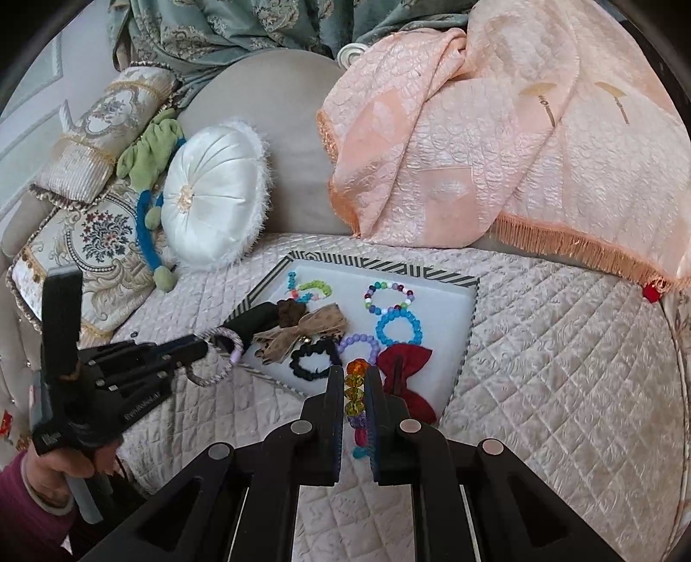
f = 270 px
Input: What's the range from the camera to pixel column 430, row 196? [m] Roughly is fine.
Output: It's about 0.41 m away.
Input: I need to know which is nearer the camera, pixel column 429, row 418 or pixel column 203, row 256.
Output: Closer: pixel column 429, row 418
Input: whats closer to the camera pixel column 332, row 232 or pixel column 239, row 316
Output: The closer one is pixel column 239, row 316.
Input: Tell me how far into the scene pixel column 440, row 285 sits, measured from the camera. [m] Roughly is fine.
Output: Maybe 0.37 m.
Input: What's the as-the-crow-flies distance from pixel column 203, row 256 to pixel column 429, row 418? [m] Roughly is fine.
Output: Looks like 0.56 m.
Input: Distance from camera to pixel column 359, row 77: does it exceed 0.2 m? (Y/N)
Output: Y.
